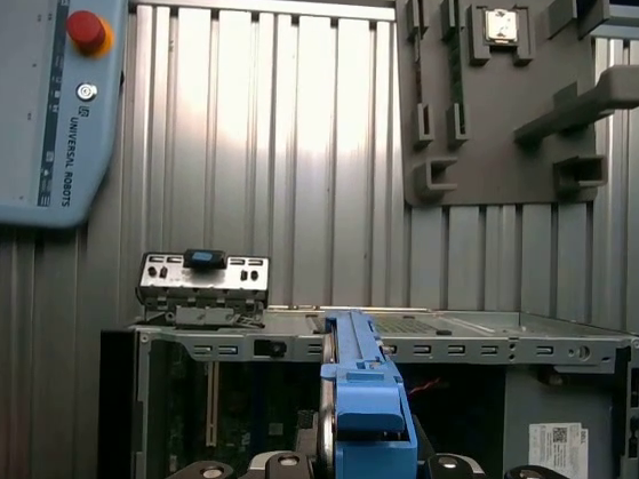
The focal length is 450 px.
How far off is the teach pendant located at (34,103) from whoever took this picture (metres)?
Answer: The camera sees the teach pendant located at (34,103) at a depth of 0.405 metres.
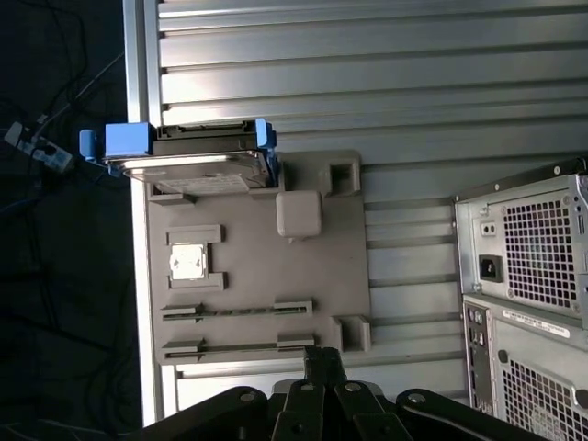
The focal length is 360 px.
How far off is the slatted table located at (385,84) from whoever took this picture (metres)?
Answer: The camera sees the slatted table located at (385,84) at a depth of 0.384 metres.
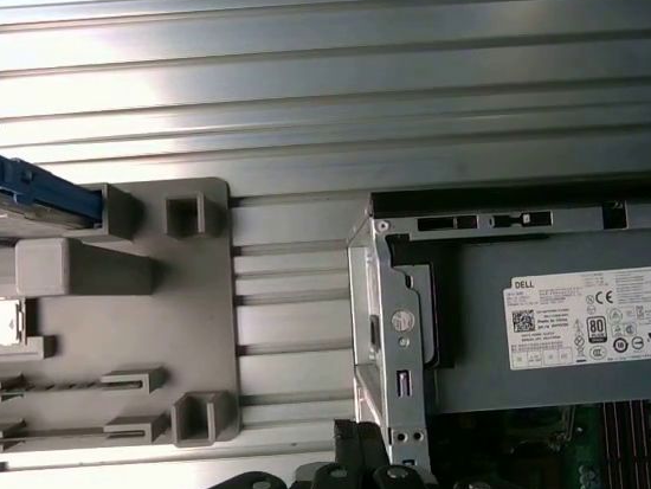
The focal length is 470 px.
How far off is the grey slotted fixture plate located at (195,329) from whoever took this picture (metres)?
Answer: The camera sees the grey slotted fixture plate located at (195,329) at a depth of 0.365 metres.
